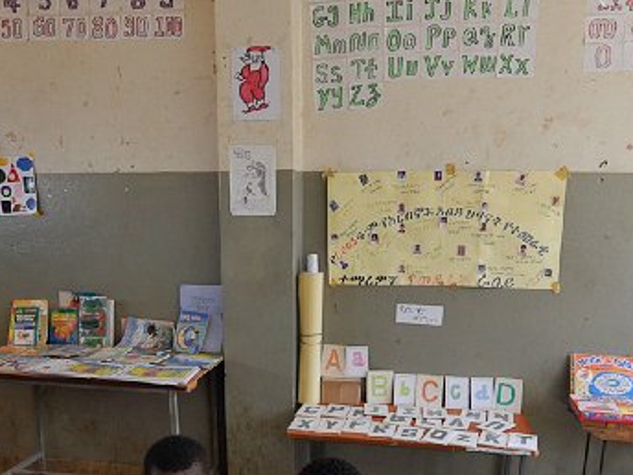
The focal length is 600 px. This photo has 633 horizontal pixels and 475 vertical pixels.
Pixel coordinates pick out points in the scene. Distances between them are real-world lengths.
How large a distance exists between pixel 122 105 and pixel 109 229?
2.16 ft

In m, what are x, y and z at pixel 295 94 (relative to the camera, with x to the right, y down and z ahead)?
(-0.10, -0.66, 2.95)

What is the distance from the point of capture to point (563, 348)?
2.89m

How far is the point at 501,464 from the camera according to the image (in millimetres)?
2981

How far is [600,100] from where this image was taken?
110 inches

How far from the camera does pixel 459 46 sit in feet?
9.50

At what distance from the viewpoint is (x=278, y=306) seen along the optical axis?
118 inches

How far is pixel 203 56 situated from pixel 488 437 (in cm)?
233

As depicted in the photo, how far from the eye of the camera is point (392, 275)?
3.00 metres

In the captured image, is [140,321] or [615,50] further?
[140,321]

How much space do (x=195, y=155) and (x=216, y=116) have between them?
0.23 meters

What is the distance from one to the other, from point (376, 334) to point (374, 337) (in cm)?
2

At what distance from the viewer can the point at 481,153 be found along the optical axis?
9.54ft

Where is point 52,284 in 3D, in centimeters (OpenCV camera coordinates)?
(-150, 28, 345)

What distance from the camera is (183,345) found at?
3211 mm

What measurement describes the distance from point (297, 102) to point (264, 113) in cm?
17

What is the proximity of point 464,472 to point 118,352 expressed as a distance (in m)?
1.95

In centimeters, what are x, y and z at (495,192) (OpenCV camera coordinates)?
(86, -20, 289)

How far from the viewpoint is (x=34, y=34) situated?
3356 mm

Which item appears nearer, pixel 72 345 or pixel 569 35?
pixel 569 35
